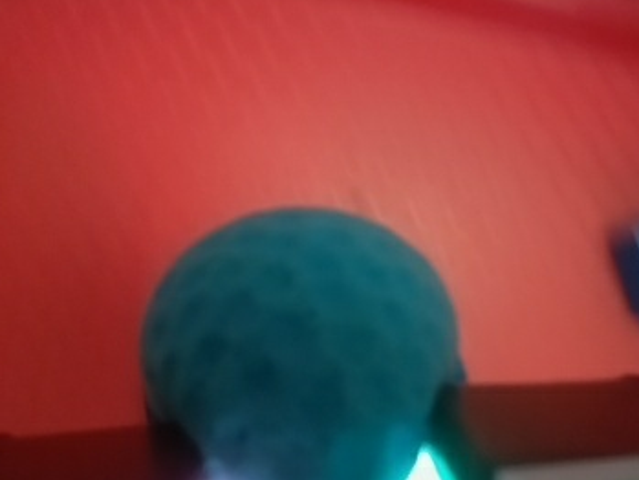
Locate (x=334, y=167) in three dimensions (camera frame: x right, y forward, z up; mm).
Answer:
(4, 171, 20)

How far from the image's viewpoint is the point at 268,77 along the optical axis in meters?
0.170

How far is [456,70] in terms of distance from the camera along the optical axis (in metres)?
0.173

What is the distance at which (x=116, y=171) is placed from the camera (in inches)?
6.58

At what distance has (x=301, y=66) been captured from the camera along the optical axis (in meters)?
0.171

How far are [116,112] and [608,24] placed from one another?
0.474 feet

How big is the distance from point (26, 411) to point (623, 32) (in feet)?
0.667

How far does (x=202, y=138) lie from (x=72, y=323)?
0.205 ft

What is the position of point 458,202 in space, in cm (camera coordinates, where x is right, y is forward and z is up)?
(4.0, 17.2, 1.1)

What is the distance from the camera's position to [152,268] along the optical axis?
16.7cm

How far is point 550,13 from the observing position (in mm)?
175

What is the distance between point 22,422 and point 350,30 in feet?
0.470

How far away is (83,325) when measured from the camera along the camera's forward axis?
0.166 m

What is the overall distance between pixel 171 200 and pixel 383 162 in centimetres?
6.0

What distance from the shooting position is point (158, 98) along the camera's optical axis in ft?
0.553

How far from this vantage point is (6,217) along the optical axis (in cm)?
16.5

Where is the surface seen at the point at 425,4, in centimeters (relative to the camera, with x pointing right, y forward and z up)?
(3.0, 17.4, 6.8)

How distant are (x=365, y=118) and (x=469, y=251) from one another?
48 millimetres
